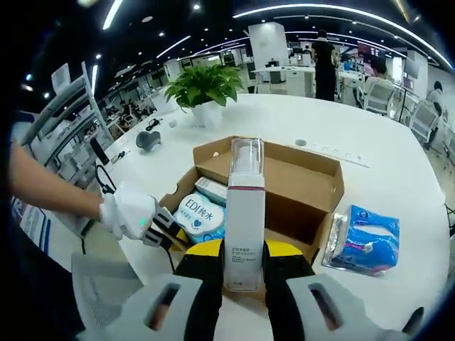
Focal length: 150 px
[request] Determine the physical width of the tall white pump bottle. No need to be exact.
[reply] 3 cm
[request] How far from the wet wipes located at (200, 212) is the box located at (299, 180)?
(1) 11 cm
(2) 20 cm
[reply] 2
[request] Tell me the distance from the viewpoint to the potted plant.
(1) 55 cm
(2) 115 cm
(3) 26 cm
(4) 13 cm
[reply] 1
